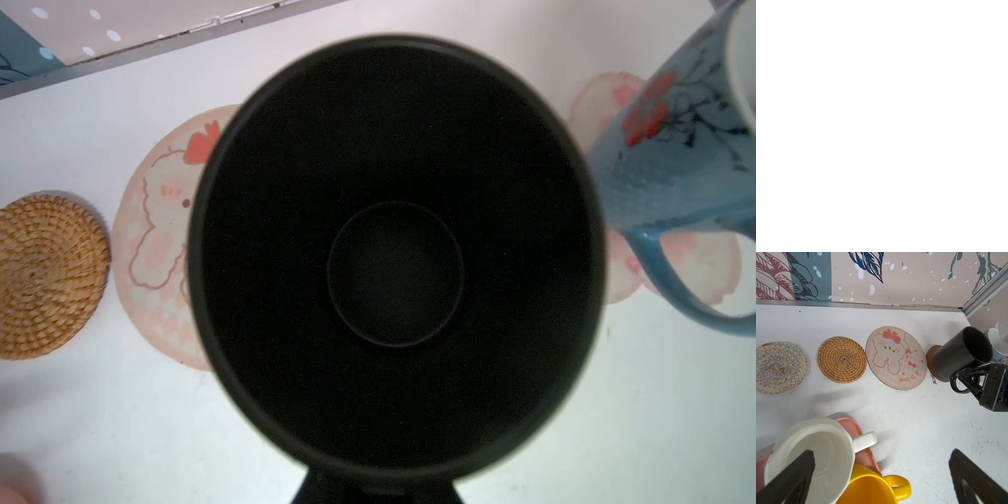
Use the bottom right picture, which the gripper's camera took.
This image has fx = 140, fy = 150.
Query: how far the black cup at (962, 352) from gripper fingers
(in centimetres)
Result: 29.0
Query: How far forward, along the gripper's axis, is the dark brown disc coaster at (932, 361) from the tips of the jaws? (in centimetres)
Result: 30.6
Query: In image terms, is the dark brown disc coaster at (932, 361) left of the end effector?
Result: nope
